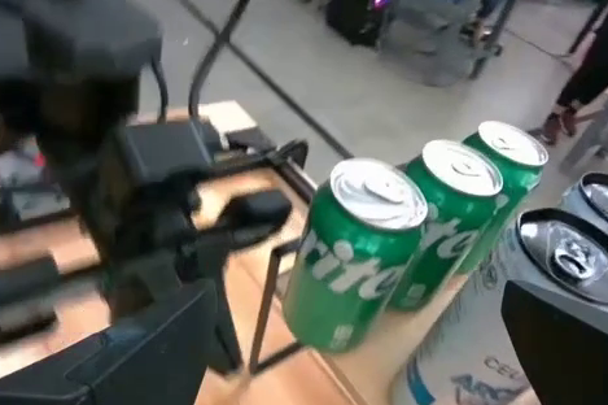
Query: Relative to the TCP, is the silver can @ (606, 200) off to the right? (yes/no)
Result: Yes.
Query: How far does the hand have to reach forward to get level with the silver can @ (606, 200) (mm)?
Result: 111
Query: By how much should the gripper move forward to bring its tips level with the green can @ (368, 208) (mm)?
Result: 109
